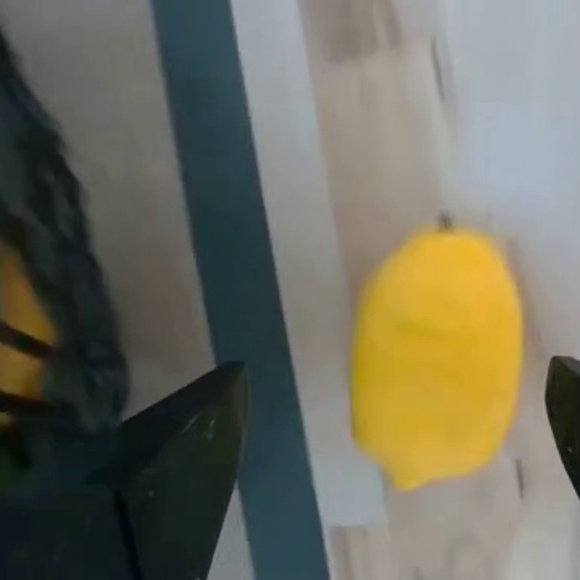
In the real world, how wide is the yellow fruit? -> 4.1 centimeters
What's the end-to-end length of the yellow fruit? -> 6.2 centimeters
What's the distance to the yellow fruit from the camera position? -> 12.5 centimeters
